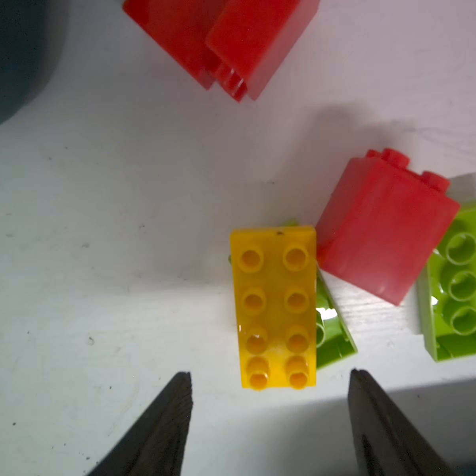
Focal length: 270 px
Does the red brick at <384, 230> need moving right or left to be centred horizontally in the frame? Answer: Left.
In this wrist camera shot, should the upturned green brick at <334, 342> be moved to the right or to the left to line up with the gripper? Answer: Left.
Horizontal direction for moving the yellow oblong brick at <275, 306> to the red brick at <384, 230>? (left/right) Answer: Right.
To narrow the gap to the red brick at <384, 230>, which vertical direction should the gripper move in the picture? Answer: Up.
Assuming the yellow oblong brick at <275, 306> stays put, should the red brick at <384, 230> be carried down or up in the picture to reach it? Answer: Down.
